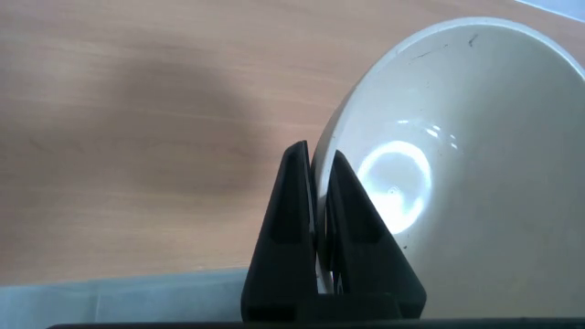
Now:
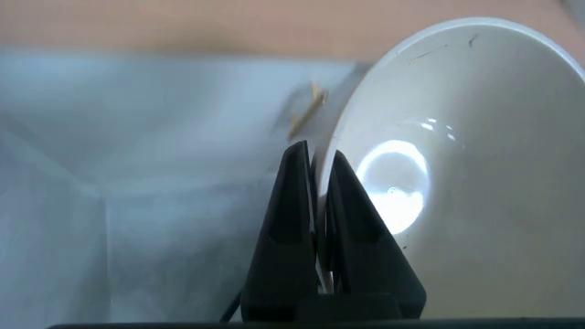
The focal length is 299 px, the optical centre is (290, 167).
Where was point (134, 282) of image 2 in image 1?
out of view
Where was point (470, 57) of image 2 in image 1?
moved
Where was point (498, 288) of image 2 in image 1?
out of view
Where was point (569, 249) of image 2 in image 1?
out of view
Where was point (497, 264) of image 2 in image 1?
out of view
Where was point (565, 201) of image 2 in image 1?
out of view
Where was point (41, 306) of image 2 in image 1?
out of view
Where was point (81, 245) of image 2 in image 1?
out of view
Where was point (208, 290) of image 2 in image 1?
out of view
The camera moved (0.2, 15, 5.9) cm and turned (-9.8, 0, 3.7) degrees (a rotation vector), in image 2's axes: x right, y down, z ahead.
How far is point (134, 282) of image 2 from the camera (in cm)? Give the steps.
Same point in image 1: out of view, so can't triangulate
Depth by eye ~ 80.1 cm
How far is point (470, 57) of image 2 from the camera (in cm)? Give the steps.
Same point in image 1: it moved, so can't triangulate
Depth by eye ~ 13.1 cm
